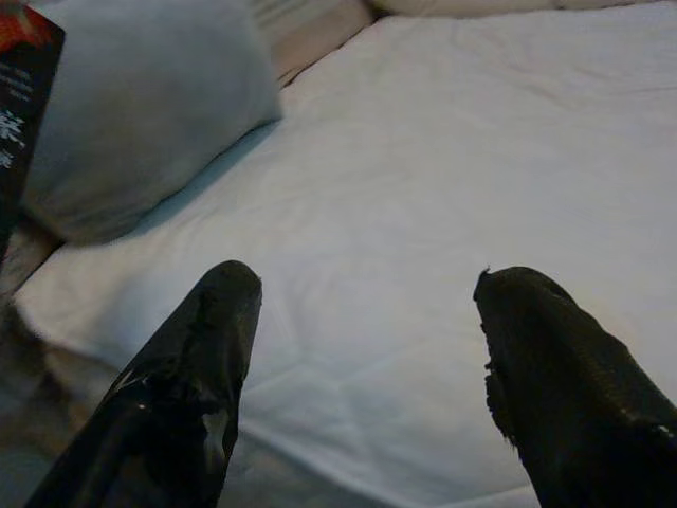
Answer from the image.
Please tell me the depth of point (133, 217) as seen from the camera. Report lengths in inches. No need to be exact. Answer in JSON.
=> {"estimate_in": 18}
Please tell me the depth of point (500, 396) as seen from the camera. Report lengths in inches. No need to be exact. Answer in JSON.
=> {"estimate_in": 3}
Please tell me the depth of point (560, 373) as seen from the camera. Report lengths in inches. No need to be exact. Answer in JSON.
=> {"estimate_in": 3}
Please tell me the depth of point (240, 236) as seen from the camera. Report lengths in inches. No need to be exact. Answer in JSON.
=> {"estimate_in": 18}
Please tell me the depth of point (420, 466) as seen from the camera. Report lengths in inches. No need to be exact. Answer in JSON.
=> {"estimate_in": 12}
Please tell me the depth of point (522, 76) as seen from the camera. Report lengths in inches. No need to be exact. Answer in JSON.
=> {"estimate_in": 29}
